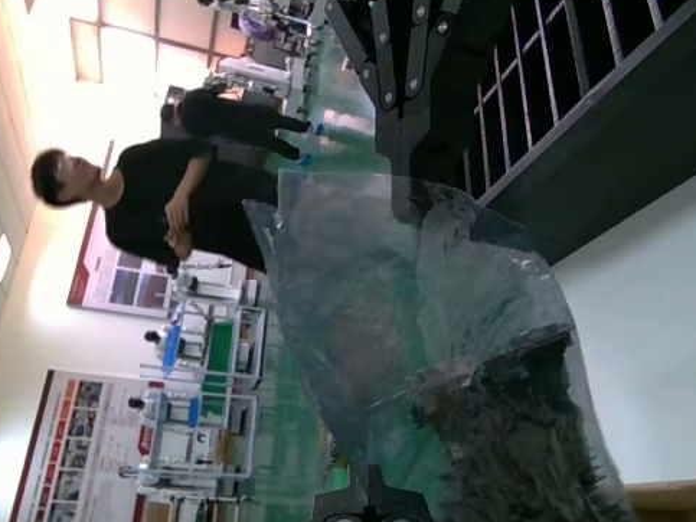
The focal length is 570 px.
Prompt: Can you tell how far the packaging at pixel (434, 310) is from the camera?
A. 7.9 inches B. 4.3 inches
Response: A

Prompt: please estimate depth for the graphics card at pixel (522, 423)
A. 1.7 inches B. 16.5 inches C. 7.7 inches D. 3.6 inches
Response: C

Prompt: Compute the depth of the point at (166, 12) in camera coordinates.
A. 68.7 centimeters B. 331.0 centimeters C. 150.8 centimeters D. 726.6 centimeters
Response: D

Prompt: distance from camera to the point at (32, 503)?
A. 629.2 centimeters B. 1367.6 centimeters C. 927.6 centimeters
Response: A

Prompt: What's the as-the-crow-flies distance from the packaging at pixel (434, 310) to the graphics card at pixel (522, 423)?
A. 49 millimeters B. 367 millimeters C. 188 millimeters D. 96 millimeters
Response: A

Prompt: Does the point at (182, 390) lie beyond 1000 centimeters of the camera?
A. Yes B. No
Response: B

